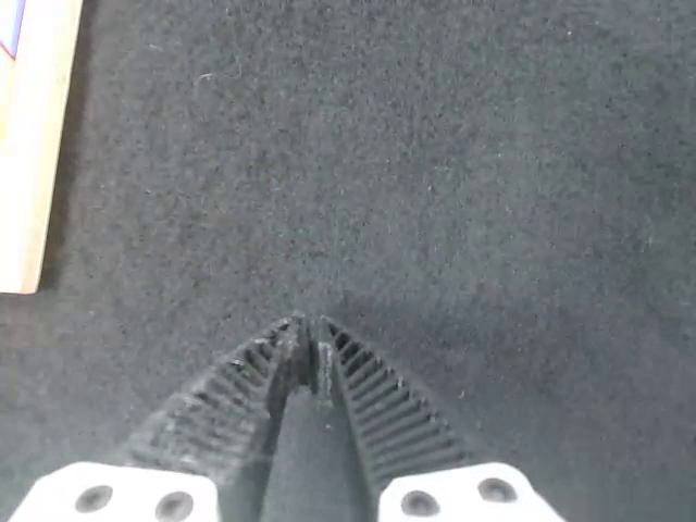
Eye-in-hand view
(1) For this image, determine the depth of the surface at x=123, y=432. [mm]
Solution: 135 mm from the camera.
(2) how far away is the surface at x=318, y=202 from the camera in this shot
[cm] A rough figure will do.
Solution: 14 cm.
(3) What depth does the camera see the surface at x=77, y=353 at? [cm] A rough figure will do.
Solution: About 14 cm.
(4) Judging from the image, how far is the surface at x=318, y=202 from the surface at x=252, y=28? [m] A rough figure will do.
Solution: Just about 0.06 m.
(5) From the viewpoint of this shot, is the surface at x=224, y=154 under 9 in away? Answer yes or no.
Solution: Yes
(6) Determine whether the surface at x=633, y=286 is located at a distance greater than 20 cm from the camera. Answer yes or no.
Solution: No
